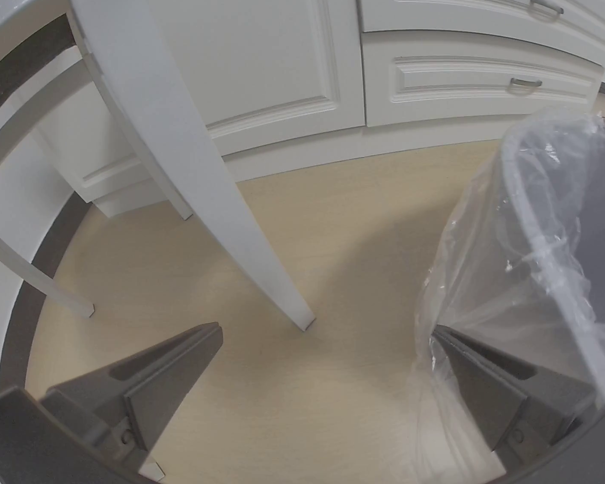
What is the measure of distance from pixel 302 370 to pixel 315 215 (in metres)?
0.257

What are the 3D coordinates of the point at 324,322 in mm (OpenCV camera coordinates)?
(29, 109, 296)

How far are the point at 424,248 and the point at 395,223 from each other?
65mm

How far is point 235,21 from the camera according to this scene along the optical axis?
0.233 metres

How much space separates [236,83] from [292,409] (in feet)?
1.619

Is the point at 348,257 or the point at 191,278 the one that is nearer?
the point at 348,257

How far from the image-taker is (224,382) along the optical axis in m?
0.273

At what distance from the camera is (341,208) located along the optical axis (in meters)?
0.400

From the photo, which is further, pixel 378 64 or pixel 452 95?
pixel 452 95

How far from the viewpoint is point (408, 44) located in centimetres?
25.8

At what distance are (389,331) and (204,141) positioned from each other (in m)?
0.289

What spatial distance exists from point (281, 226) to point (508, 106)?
58.8cm

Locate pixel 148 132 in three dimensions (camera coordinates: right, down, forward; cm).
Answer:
(-5.8, -3.9, 6.8)

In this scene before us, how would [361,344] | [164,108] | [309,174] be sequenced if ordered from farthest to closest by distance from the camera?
[309,174], [361,344], [164,108]

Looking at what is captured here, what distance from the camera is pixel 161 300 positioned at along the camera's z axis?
36.9cm

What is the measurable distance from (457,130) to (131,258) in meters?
0.818

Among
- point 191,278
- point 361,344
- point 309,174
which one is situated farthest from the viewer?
point 309,174

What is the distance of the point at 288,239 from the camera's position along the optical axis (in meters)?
0.387

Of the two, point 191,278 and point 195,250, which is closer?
point 191,278

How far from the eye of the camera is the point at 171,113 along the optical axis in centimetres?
6.9

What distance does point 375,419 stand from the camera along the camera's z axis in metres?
0.214

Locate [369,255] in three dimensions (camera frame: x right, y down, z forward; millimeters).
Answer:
(103, 22, 337)

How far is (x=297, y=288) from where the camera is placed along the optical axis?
0.331 m
